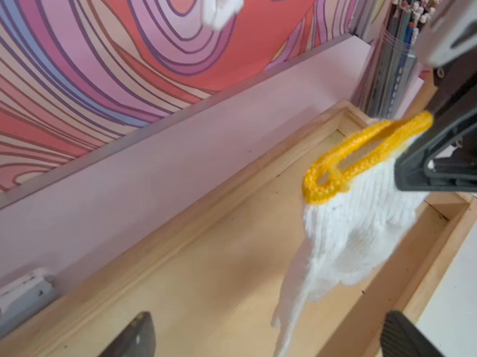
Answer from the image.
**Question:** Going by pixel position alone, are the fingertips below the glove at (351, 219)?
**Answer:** Yes

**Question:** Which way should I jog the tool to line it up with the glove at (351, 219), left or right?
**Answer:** Right

